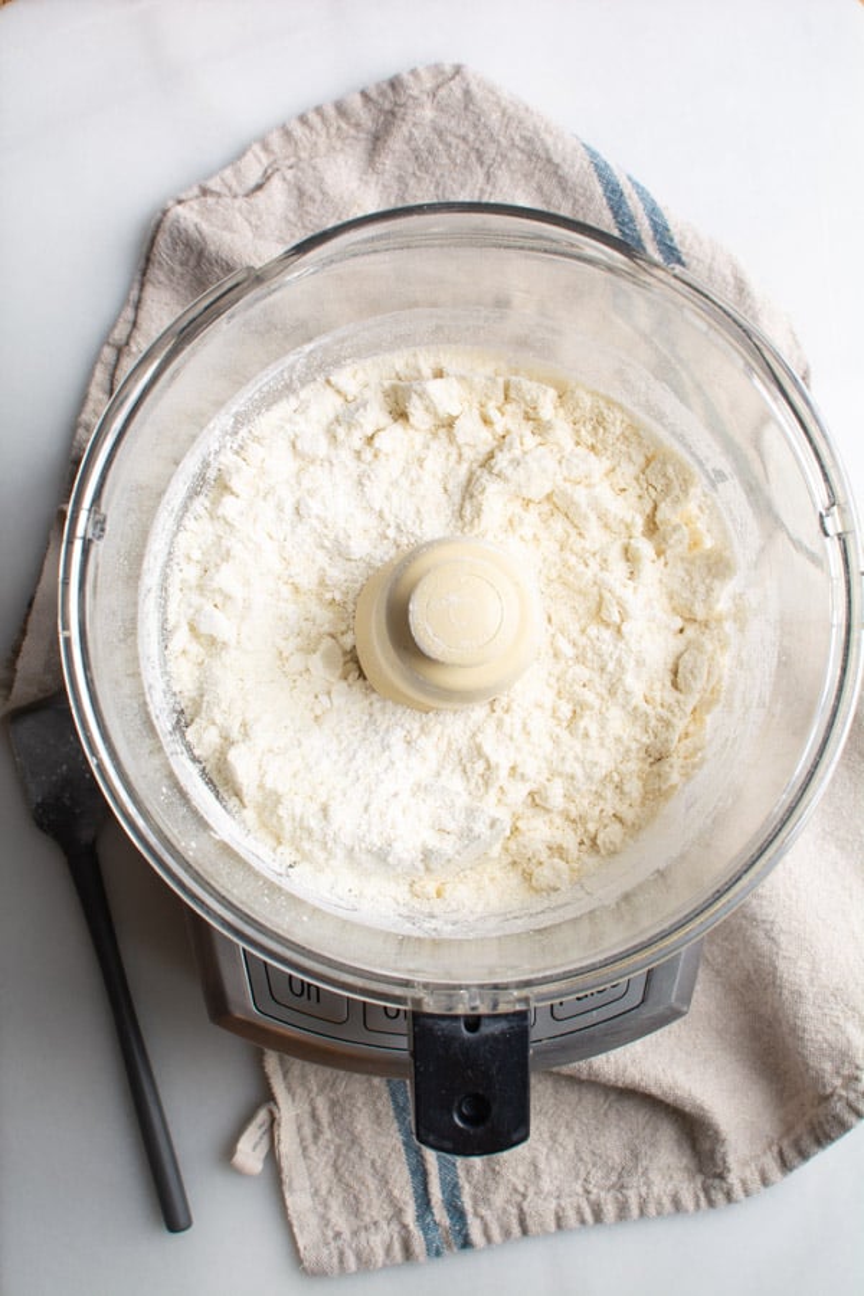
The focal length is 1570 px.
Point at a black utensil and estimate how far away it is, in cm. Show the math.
Location: (78, 835)
Edges: (39, 706), (182, 1229)
Size in pixels = √((182 − 39)² + (1229 − 706)²) = 542 px
Real size ≈ 20.1 cm
Depth = focal length × real size ÷ size in pixels = 1570 × 20.1 ÷ 542 = 58.2 cm
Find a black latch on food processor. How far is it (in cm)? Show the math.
Location: (471, 1082)
Edges: (468, 1015), (473, 1155)
Size in pixels = √((473 − 468)² + (1155 − 1015)²) = 140 px
Real size ≈ 4.2 cm
Depth = focal length × real size ÷ size in pixels = 1570 × 4.2 ÷ 140 = 47.1 cm
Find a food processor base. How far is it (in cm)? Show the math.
Location: (388, 1030)
Edges: (206, 1004), (677, 1017)
Size in pixels = √((677 − 206)² + (1017 − 1004)²) = 471 px
Real size ≈ 16.3 cm
Depth = focal length × real size ÷ size in pixels = 1570 × 16.3 ÷ 471 = 54.3 cm
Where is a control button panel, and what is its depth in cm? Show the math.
Location: (392, 1020)
Edges: (254, 1002), (634, 1008)
Size in pixels = √((634 − 254)² + (1008 − 1002)²) = 380 px
Real size ≈ 13.1 cm
Depth = focal length × real size ÷ size in pixels = 1570 × 13.1 ÷ 380 = 54.1 cm
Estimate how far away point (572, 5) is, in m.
0.612
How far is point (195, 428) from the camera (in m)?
0.543
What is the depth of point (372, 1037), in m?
0.542
